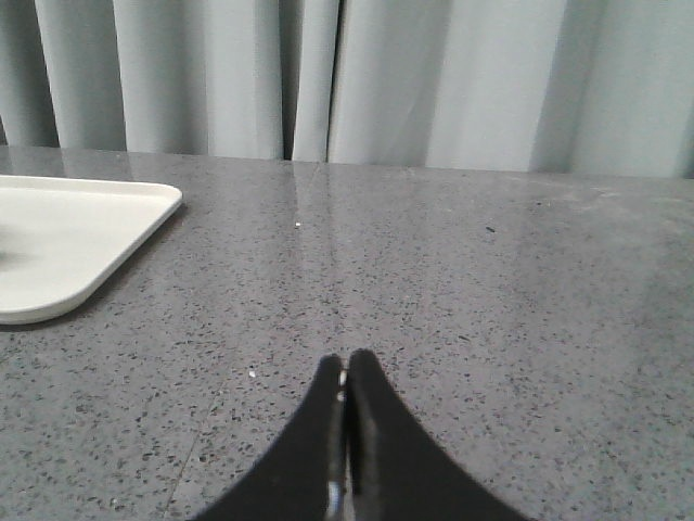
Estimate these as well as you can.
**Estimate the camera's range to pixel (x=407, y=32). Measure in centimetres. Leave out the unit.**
57.1

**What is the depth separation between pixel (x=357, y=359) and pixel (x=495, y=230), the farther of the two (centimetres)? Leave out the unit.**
33.0

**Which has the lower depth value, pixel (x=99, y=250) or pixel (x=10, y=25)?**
pixel (x=99, y=250)

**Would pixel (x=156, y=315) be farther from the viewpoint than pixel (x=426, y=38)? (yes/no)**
no

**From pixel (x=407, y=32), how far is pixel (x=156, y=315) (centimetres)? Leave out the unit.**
41.6

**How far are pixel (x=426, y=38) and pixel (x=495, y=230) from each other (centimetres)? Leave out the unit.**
25.4

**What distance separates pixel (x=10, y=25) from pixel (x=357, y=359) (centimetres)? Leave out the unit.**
68.9

